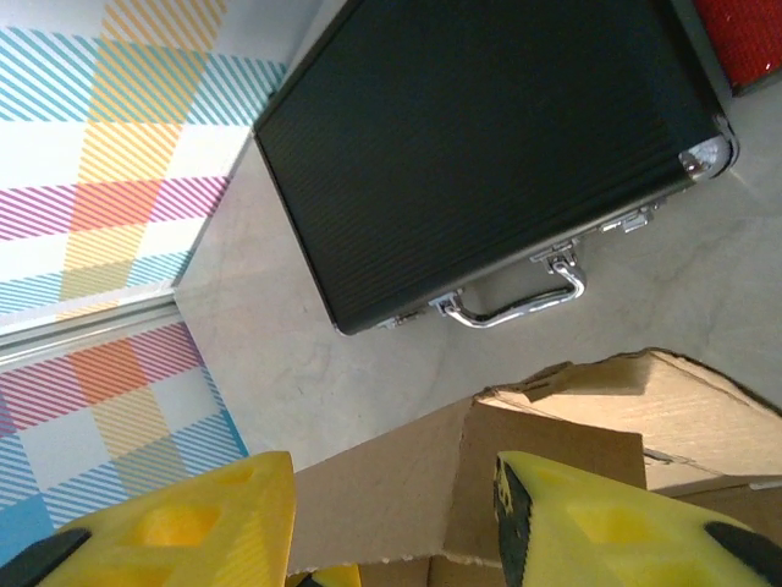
Which direction, right or left, do you sweep the red cylinder @ column 745, row 27 to get it farther from the gripper, as the camera sees it?
a. right b. left

a.

Is a leftward sweep from the image centre the one that risks meeting the red cylinder @ column 745, row 27?
a. no b. yes

a.

